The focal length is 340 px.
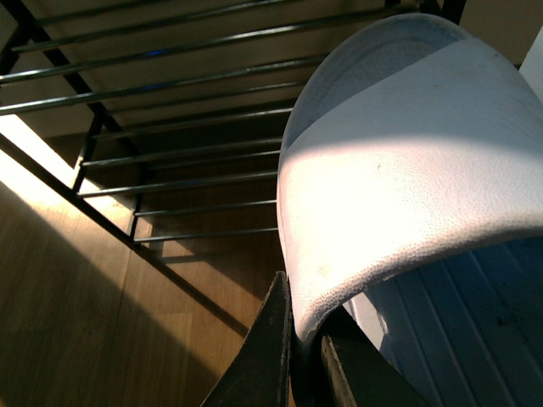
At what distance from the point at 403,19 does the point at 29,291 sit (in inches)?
30.04

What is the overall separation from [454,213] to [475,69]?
0.049 metres

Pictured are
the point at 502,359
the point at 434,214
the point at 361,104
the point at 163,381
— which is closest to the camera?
the point at 434,214

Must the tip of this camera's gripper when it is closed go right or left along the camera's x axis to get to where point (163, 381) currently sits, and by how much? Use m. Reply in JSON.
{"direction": "left", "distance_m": 0.187}

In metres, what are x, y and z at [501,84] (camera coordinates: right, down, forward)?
(0.057, -0.030, 0.082)

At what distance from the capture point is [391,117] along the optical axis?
0.275 feet

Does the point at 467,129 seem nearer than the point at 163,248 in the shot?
Yes

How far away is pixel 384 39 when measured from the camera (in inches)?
5.20

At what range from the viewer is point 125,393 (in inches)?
21.70

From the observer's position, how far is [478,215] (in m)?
0.060

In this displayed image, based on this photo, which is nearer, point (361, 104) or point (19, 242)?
point (361, 104)

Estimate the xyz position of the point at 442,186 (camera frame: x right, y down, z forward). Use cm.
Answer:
(3.3, -0.4, 6.6)

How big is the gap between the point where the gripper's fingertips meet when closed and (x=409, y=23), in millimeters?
107

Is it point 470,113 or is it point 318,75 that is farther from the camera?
point 318,75

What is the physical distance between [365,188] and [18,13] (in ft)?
1.891

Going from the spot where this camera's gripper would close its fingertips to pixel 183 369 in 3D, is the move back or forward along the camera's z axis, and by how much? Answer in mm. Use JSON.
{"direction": "forward", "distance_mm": 461}

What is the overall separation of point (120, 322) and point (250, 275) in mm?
252

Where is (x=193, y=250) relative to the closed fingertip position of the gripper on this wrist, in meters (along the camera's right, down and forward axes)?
(-0.160, 0.061, 0.555)

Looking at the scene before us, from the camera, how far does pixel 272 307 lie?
7.7cm

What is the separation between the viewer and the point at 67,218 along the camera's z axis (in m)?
0.692

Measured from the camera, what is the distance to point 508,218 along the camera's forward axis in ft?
0.190

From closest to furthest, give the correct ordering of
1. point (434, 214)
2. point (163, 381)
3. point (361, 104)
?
point (434, 214)
point (361, 104)
point (163, 381)

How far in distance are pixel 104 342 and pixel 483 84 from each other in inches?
26.22

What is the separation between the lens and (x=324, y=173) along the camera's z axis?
0.087 metres

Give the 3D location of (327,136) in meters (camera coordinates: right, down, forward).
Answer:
(0.016, -0.020, 0.096)

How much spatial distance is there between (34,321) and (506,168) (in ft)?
2.510

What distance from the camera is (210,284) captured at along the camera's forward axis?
623 mm
